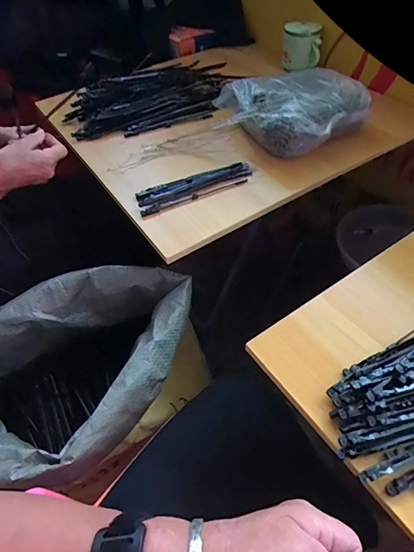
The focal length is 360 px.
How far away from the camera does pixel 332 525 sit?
254 mm

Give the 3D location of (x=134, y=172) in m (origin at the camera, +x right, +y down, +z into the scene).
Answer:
(-0.123, -0.175, 0.614)

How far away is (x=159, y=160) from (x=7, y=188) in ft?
0.810

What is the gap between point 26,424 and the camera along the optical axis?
0.621 meters

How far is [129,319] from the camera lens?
65.5 cm

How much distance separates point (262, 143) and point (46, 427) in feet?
1.997

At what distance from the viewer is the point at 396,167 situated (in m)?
0.800

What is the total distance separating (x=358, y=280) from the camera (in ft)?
1.420

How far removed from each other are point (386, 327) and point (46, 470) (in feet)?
1.379

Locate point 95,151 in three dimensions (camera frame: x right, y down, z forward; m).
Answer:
(-0.200, -0.223, 0.647)

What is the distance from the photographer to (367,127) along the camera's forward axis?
2.203 ft

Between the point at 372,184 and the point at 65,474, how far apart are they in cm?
100.4

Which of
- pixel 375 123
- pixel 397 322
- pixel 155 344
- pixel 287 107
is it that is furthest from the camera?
pixel 375 123

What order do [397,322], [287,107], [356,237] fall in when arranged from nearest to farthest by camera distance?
[397,322] → [287,107] → [356,237]

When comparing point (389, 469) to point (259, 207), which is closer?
point (389, 469)

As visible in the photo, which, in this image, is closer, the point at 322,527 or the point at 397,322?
the point at 322,527

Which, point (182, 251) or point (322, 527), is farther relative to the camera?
point (182, 251)

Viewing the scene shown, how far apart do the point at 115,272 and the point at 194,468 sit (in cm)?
30.9

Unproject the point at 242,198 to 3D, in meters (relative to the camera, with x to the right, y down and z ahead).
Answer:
(0.053, -0.115, 0.538)

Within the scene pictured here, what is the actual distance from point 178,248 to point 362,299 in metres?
0.238

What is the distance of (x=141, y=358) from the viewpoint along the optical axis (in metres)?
0.487

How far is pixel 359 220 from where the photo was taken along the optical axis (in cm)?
76.5

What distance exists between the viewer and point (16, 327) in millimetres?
568
